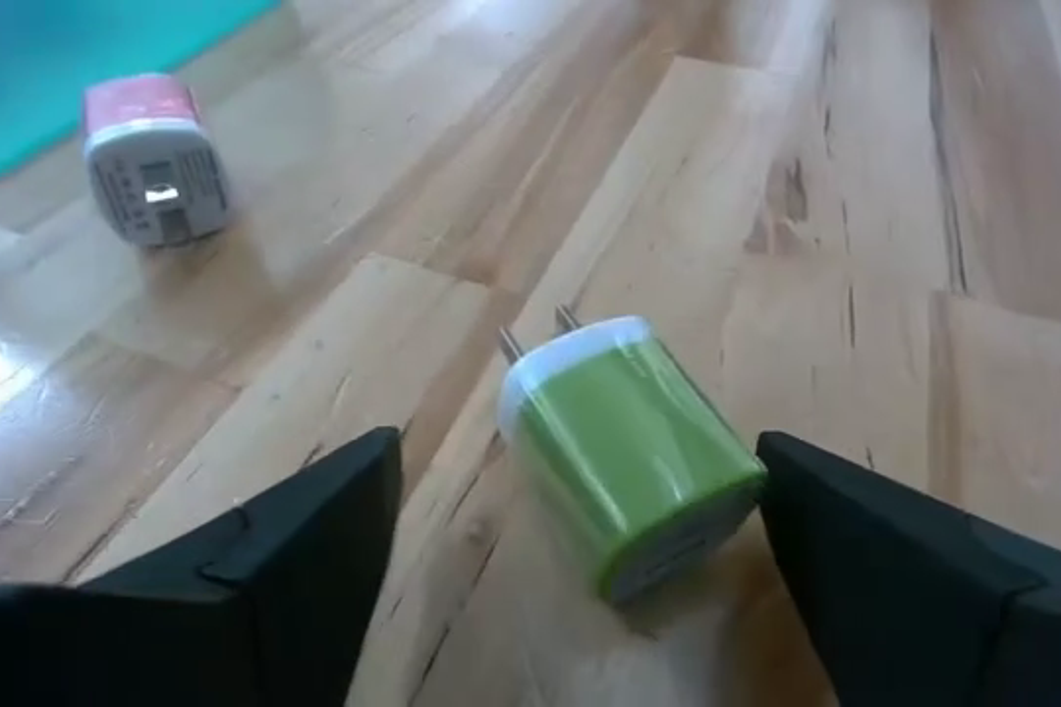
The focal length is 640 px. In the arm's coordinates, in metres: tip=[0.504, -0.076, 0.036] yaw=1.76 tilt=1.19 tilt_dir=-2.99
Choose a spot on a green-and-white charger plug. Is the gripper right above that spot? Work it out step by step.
Green-and-white charger plug: pixel (633, 478)
Where the gripper would land: (578, 470)
Error right in the image ≈ 0.003 m
Error up in the image ≈ -0.015 m
Image right, in the arm's axes = (cos(yaw), sin(yaw)) = (cos(1.76), sin(1.76)) = (-0.188, 0.982)
Image up, in the arm's axes = (-sin(yaw), cos(yaw)) = (-0.982, -0.188)
Move = error right × image right + error up × image up = 0.003 × (-0.188, 0.982) + (-0.015) × (-0.982, -0.188) = (0.014, 0.006) m
Goal = tip + move = (0.504, -0.076) + (0.014, 0.006) = (0.518, -0.070) m
Distance to move = √(0.014² + 0.006²) = 0.015 m
Lined up (within 0.02 m)? 0.015 < 0.02, so yes
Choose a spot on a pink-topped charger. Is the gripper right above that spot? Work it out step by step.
Pink-topped charger: pixel (154, 162)
Where the gripper would land: (578, 470)
Error right in the image ≈ -0.098 m
Error up in the image ≈ 0.073 m
Image right, in the arm's axes = (cos(yaw), sin(yaw)) = (cos(1.76), sin(1.76)) = (-0.188, 0.982)
Image up, in the arm's axes = (-sin(yaw), cos(yaw)) = (-0.982, -0.188)
Move = error right × image right + error up × image up = -0.098 × (-0.188, 0.982) + 0.073 × (-0.982, -0.188) = (-0.053, -0.110) m
Goal = tip + move = (0.504, -0.076) + (-0.053, -0.110) = (0.451, -0.186) m
Distance to move = √((-0.053)² + (-0.110)²) = 0.122 m
Lined up (within 0.02 m)? 0.122 ≥ 0.02, so no
